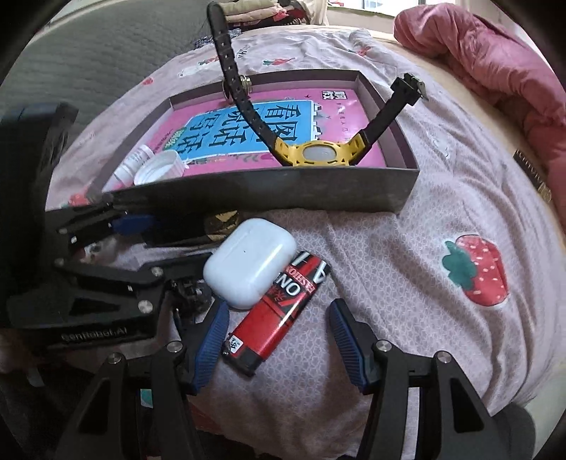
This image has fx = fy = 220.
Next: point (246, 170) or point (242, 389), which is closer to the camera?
point (242, 389)
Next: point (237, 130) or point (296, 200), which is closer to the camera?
point (296, 200)
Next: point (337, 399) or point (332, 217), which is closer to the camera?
point (337, 399)
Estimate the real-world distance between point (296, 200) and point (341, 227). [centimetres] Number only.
3.5
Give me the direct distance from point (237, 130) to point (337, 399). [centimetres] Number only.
24.3
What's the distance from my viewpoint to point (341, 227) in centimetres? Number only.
14.1
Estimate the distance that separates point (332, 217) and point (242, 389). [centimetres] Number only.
12.3
